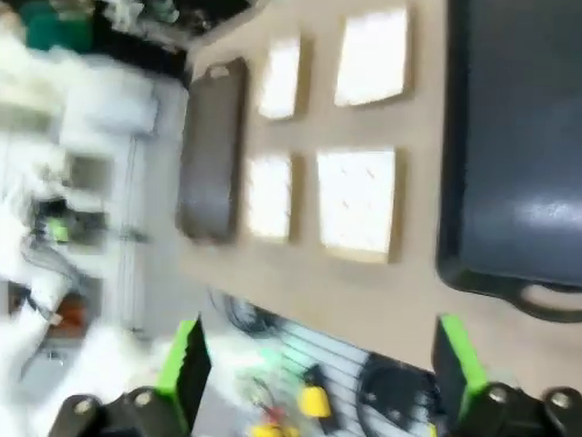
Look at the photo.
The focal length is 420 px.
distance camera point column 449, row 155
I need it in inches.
17.2
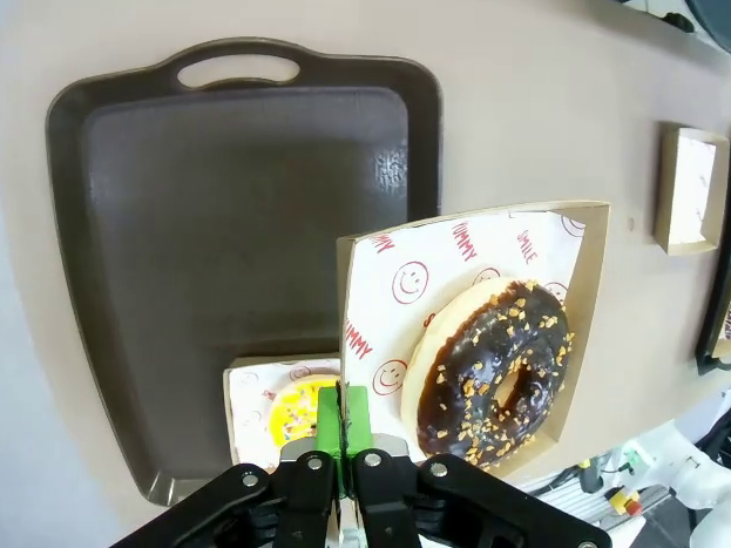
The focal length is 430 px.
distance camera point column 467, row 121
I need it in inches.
13.1
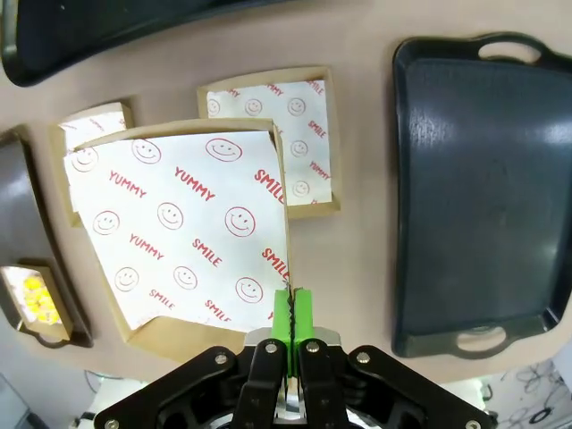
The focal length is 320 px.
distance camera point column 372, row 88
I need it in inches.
11.8
